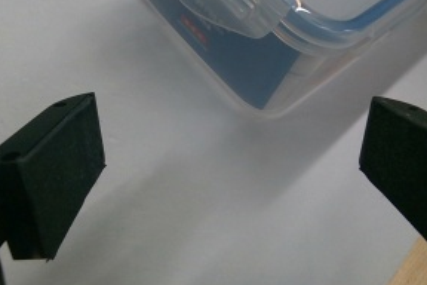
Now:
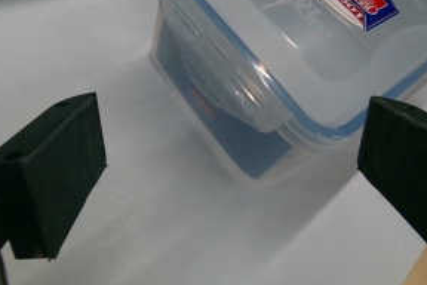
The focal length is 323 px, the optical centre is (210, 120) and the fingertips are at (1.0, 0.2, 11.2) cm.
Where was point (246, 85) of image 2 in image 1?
out of view
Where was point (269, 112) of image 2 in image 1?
[262, 10]
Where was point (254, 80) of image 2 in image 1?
out of view
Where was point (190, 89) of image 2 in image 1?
[180, 17]
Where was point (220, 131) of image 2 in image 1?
[216, 59]
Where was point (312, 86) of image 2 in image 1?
out of view
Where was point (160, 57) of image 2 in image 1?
out of view
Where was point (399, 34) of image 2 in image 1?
out of view
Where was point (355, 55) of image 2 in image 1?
out of view
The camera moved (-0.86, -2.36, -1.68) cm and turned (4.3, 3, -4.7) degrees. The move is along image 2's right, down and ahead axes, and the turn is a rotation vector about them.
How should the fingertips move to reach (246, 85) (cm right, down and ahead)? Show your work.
Same point in image 1: out of view, so can't triangulate
Depth by eye ≈ 13.0 cm
Right of the camera = (x - centre x) · depth / focal length = (246 - 210) · 13.0 / 323 = 1.4 cm
Down from the camera = (y - centre y) · depth / focal length = (85 - 120) · 13.0 / 323 = -1.4 cm
From the fingertips = (right, down, depth) - fingertips = (1.4, -1.4, 13.0) - (1.0, 0.2, 11.2) = (0.4, -1.6, 1.8) cm
Between the fingers? no
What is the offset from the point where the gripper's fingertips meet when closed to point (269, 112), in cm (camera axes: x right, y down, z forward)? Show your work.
Same point in image 1: (262, 10)
Lens distortion: small
Without the rotation = (262, 10) rotated by (-4.3, -3, 4.7) degrees = (251, 41)
Parallax in y = 41 - 112 = -71 px
Pixels from centre = 41 - 120 = -79 px
Depth = (focal length · move down - pixels from centre · move ahead) / parallax = (323 · (-2.36) - (-79) · (-1.68)) / (-71) = (-762.28 - 132.72) / (-71) = -895 / (-71) = 12.6 cm
Right of the camera = (x - centre x) · depth / focal length = (269 - 210) · 12.6 / 323 = 2.3 cm
Down from the camera = (y - centre y) · depth / focal length = (112 - 120) · 12.6 / 323 = -0.3 cm
From the fingertips = (right, down, depth) - fingertips = (2.3, -0.3, 12.6) - (1.0, 0.2, 11.2) = (1.3, -0.5, 1.4) cm
Between the fingers? no
